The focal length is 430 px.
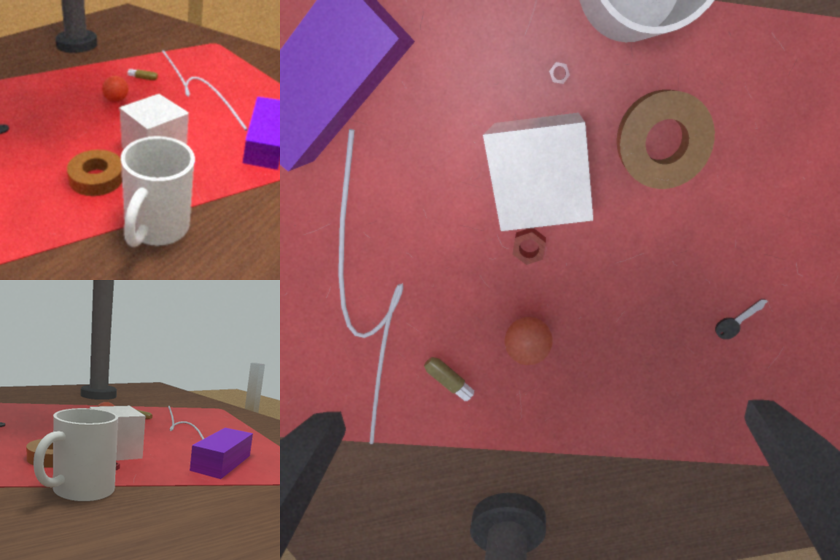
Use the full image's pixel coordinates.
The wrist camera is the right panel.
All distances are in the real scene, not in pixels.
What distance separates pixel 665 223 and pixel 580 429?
242 millimetres

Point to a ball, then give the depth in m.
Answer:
[528,341], 0.364 m

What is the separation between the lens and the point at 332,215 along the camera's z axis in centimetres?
35.2

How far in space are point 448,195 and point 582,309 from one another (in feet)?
0.507

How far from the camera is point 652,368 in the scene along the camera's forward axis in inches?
16.88

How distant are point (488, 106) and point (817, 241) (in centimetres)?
29.7

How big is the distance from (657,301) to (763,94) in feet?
0.608

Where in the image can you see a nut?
[525,254]

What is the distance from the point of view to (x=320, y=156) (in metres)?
0.331

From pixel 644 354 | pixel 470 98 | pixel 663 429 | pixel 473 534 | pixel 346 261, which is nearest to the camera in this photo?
pixel 470 98

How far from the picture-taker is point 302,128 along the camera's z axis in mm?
287

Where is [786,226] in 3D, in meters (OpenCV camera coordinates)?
(0.193, -0.045, 0.365)

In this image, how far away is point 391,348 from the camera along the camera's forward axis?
1.348 ft

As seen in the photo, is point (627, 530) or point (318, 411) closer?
point (318, 411)

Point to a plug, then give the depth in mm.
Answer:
(448, 378), 412 mm

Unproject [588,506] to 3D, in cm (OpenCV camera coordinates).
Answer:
(3.5, 27.5, 52.2)

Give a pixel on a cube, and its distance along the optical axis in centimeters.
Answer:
[540,171], 27.7 centimeters

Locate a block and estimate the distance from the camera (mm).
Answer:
(332, 72), 273 mm

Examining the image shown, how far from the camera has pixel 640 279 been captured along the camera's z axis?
38.4cm

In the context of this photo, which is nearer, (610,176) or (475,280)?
(610,176)

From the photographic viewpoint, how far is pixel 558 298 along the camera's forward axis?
1.283 ft

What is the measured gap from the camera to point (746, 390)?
1.458 ft
